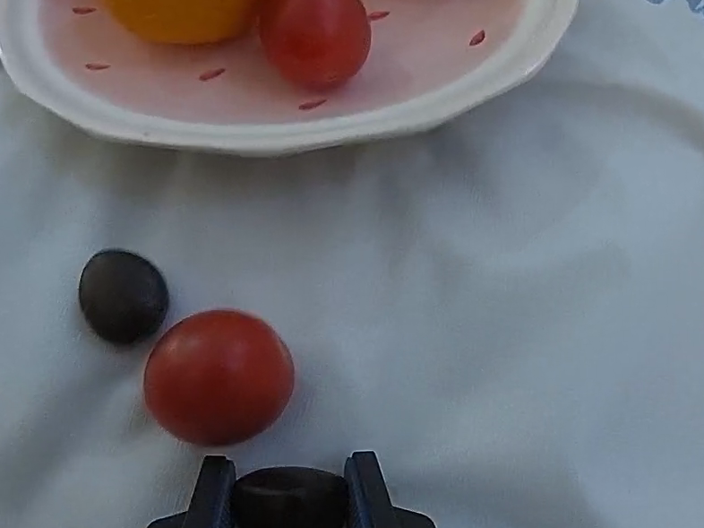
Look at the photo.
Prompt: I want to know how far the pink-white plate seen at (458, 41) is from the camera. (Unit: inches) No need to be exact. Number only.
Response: 6

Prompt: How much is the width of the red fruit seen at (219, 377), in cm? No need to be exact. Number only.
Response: 3

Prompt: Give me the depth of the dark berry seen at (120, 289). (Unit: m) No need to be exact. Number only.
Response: 0.13

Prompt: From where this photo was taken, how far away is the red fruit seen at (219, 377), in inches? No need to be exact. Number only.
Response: 4

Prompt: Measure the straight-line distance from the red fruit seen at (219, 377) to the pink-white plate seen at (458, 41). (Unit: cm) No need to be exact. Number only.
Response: 12

